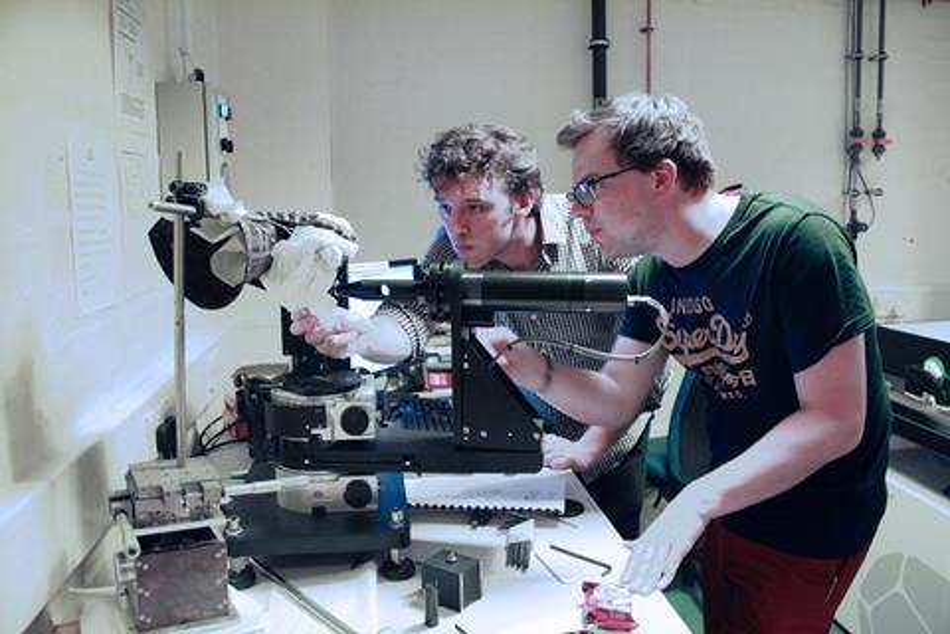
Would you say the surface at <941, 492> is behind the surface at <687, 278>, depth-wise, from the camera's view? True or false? True
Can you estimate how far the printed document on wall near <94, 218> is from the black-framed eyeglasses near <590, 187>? 0.78 metres
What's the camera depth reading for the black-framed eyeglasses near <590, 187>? 1.78 metres
